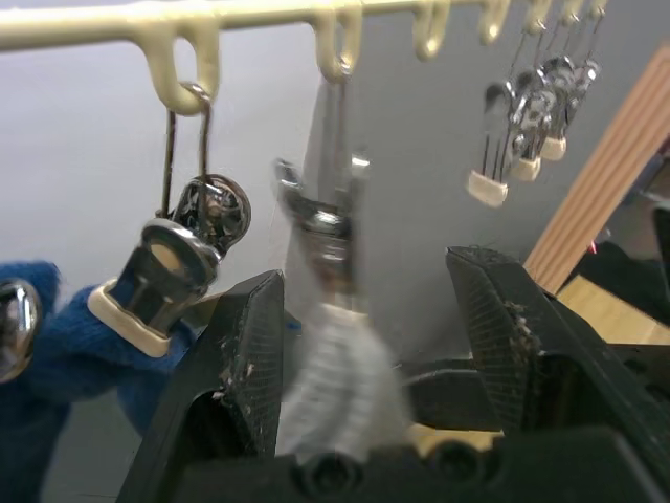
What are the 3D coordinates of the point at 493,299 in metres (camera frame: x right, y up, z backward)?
(0.030, -0.009, -0.078)

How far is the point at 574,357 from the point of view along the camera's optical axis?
2.54 inches

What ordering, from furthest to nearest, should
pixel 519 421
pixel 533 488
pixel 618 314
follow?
pixel 618 314, pixel 519 421, pixel 533 488

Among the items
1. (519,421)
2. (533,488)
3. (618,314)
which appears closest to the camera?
(533,488)

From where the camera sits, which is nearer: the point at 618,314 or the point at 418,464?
the point at 418,464

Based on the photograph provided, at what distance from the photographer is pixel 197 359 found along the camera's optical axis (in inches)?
2.84

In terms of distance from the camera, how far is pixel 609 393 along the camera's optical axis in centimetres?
6.1

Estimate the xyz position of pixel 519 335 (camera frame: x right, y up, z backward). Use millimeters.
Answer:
(31, -15, -69)

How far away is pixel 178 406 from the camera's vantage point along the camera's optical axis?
6.4 centimetres

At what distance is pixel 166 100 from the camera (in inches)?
3.77

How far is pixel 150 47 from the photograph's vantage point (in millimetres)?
85

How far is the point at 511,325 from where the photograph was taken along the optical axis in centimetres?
7.1

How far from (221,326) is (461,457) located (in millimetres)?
48

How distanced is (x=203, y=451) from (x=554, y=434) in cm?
5.1

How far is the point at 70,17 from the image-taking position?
3.08 inches

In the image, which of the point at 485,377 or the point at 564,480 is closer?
the point at 564,480

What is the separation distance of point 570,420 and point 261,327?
5.8 centimetres

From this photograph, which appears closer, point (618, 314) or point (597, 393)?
point (597, 393)

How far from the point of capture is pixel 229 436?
0.068m

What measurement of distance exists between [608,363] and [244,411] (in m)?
0.059

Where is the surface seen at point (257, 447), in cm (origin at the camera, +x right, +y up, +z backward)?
(-1.4, -3.4, -7.1)

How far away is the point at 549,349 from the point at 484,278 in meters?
0.021

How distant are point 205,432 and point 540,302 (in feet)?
0.203
